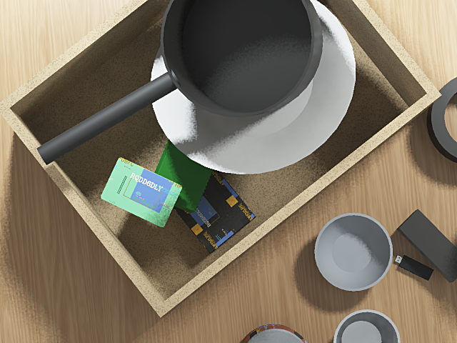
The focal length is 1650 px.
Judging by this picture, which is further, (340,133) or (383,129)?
(340,133)

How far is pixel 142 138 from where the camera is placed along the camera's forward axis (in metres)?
2.015

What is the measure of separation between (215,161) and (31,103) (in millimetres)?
229

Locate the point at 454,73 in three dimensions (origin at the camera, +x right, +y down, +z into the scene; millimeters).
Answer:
(276, -119, 2023)

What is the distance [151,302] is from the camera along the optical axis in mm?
1834

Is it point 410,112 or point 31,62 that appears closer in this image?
point 410,112

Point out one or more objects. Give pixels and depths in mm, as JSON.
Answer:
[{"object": "card", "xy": [141, 192], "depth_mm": 1941}, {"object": "pot", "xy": [220, 63], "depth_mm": 1894}]

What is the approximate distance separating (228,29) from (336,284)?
0.333m

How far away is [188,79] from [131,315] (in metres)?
0.314

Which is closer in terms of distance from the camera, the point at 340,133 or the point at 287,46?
the point at 287,46

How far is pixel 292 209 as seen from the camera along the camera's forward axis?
1.841 meters

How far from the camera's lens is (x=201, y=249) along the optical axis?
2.005m

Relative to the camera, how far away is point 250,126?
1.889 metres

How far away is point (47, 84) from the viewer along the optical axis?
6.188 feet

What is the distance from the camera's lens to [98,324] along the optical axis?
2002mm

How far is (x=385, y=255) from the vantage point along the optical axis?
1.987 metres

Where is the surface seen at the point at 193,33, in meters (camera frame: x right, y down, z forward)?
(-0.041, -0.158, 1.898)

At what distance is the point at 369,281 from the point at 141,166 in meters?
0.309
